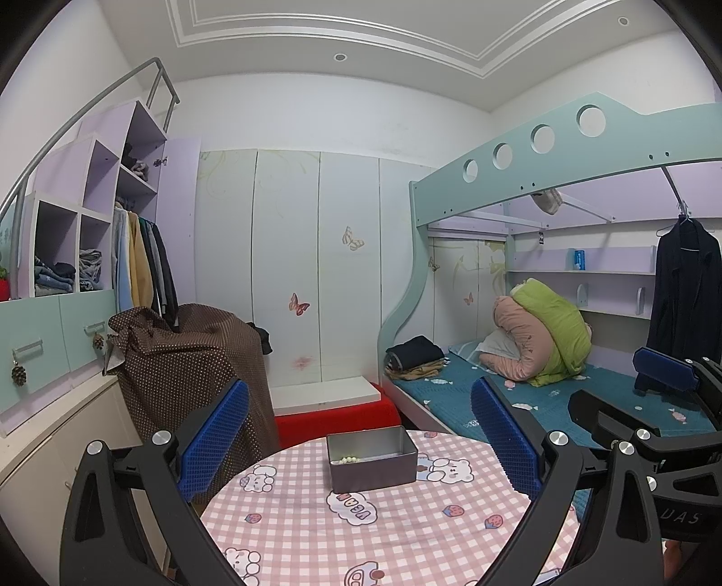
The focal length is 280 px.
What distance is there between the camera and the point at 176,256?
1331 millimetres

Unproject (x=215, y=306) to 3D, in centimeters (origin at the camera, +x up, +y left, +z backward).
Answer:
(-2.6, 87.3, -150.1)

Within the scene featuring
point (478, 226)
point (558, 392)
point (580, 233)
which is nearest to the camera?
point (558, 392)

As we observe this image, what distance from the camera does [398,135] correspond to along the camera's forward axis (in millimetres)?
1802

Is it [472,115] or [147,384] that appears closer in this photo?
[147,384]

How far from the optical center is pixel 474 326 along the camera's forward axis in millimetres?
2068

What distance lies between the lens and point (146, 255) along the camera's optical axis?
101.7 cm

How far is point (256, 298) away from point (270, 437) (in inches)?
32.32

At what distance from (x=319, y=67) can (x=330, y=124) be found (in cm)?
53.9

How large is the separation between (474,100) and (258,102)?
186.2cm

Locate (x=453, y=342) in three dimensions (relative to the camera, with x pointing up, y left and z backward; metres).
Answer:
(-0.308, -0.684, -2.019)

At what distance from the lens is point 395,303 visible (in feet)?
6.104

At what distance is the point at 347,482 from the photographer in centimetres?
38.4

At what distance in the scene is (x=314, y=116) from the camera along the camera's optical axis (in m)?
1.594

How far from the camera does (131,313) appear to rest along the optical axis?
835mm

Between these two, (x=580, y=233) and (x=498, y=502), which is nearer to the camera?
(x=498, y=502)

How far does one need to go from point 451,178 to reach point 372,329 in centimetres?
105.7

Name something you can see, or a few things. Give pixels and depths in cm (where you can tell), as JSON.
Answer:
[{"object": "pink checked cloth", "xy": [384, 532], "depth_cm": 29.4}, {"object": "grey metal tin", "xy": [371, 460]}, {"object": "red stool", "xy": [339, 417], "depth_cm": 139.8}, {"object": "bunk bed", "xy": [564, 397], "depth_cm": 110.1}]
